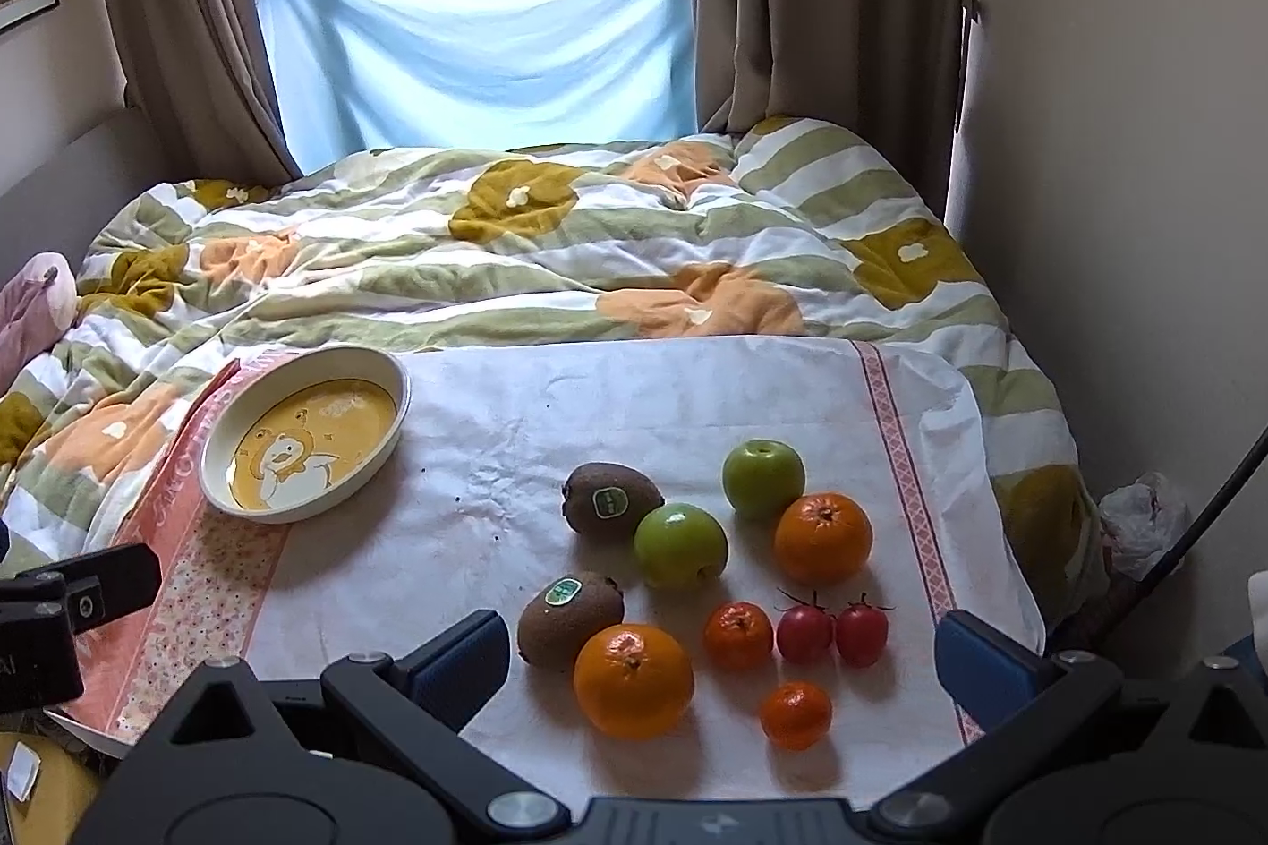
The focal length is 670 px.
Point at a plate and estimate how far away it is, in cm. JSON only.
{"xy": [214, 464], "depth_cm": 44.3}
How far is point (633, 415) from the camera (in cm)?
51.9
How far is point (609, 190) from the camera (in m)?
1.072
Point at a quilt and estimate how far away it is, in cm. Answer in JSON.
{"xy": [527, 258], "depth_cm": 102.4}
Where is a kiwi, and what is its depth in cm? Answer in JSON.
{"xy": [567, 631], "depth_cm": 35.0}
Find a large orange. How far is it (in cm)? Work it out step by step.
Position in the image: (632, 680)
Edges: (571, 682), (693, 682)
Size in the image = 693 - 571 = 122 px
Actual size ~ 6.2 cm
Distance = focal length * actual size / size in the image = 670 * 6.2 / 122 = 34.0 cm
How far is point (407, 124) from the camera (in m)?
1.494
